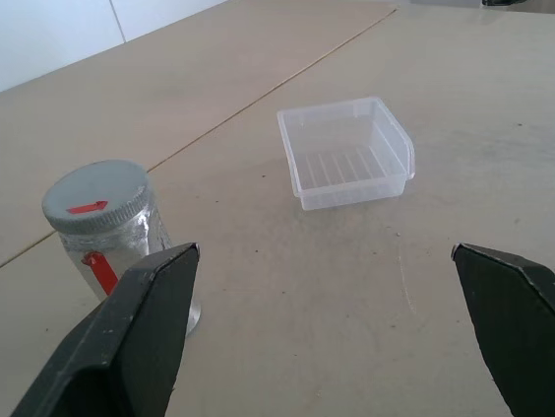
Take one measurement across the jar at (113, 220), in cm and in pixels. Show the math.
Physical size ≈ 4.9 cm
Opposite edges: (64, 249), (153, 197)
Size in pixels = √((153 - 64)² + (249 - 197)²) = 103 px
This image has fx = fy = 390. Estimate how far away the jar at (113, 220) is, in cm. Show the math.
Distance = focal length · physical size / size in pixels = 390 · 4.9 / 103 = 18.6 cm
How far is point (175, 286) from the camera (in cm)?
8.5
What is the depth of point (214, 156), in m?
0.39
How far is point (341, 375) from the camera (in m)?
0.21
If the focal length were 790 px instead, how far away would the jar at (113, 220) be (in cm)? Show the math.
Distance = focal length · physical size / size in pixels = 790 · 4.9 / 103 = 37.6 cm
